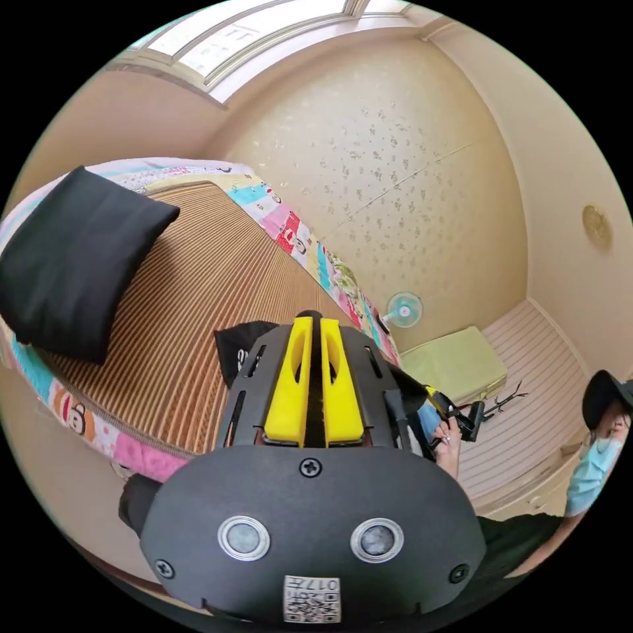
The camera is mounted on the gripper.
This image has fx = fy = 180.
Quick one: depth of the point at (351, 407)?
0.073 meters.
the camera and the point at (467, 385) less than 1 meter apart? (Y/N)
N.
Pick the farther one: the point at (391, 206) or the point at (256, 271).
The point at (391, 206).
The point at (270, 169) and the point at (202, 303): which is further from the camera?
The point at (270, 169).
